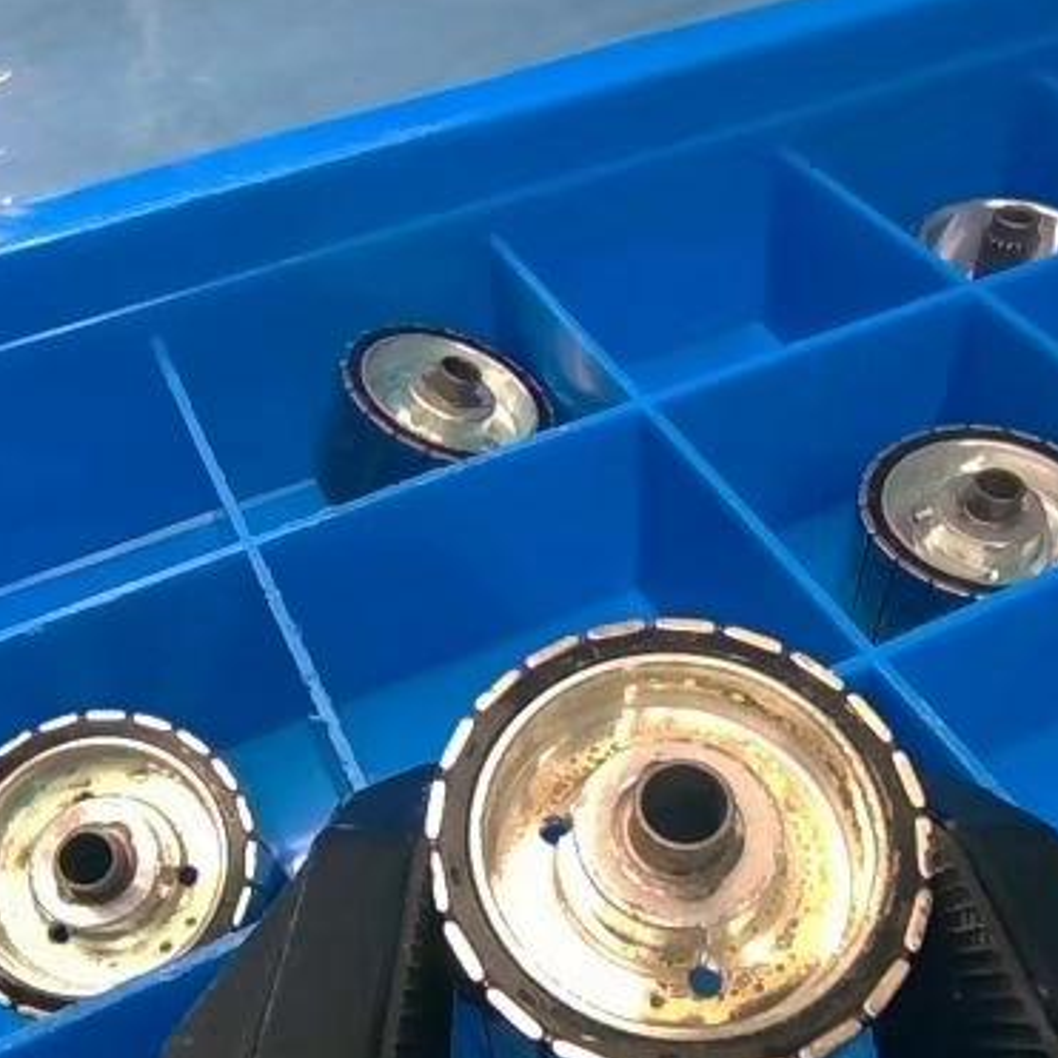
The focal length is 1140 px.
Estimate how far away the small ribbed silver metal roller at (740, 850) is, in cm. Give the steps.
True size: about 3.6 cm
Edge pixels: (451, 947), (922, 790)
Size in pixels = sqrt((922 - 451)^2 + (947 - 790)^2) = 496 px
Distance = focal length * true size / size in pixels = 1140 * 3.6 / 496 = 8.3 cm
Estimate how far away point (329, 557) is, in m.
0.15
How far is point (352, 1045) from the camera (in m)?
0.06
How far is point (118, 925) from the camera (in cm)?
12.6
